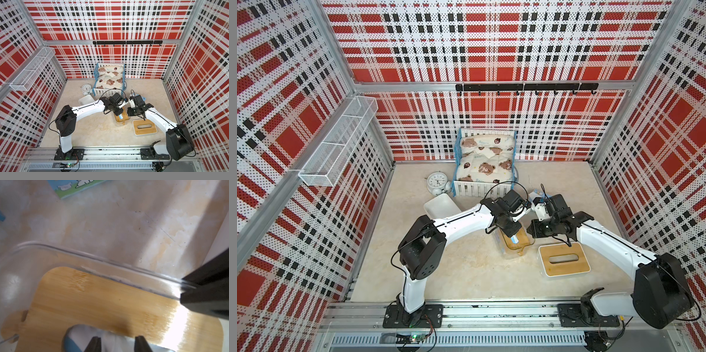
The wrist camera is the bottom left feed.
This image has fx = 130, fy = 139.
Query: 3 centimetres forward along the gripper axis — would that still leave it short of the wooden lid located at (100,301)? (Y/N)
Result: N
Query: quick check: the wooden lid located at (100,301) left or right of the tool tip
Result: left
